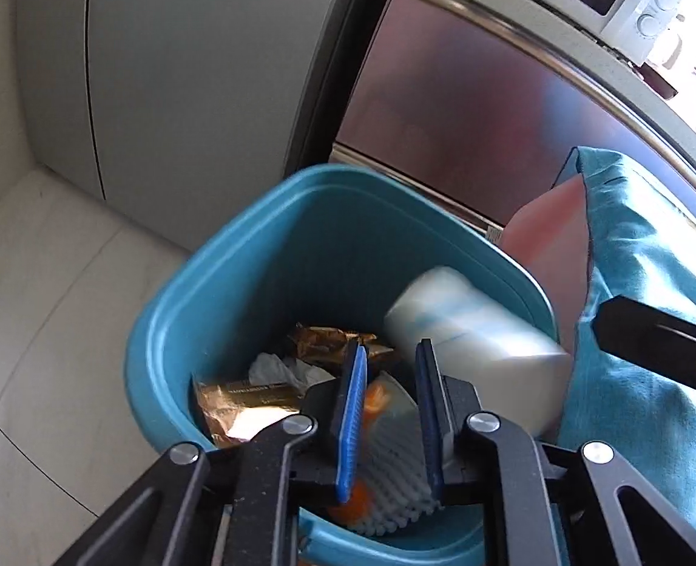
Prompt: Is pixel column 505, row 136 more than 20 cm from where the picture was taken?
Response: yep

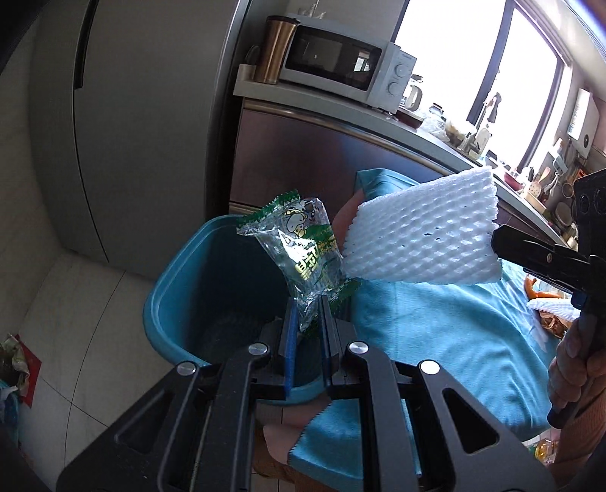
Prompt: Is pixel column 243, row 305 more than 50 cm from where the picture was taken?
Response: nope

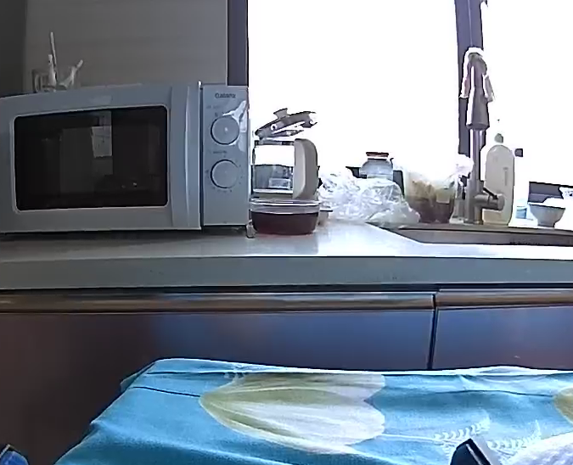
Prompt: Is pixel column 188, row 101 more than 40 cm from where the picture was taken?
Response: yep

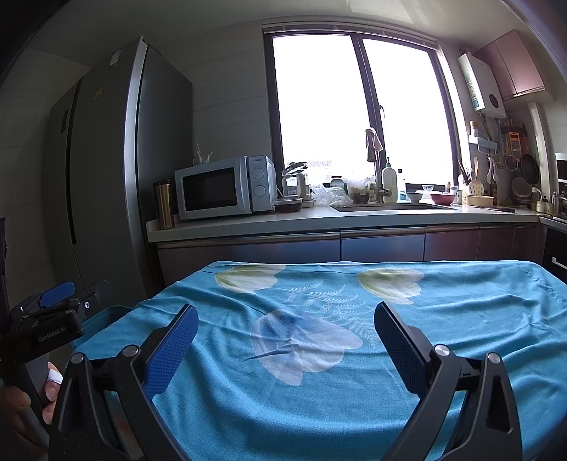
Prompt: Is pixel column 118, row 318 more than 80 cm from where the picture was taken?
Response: nope

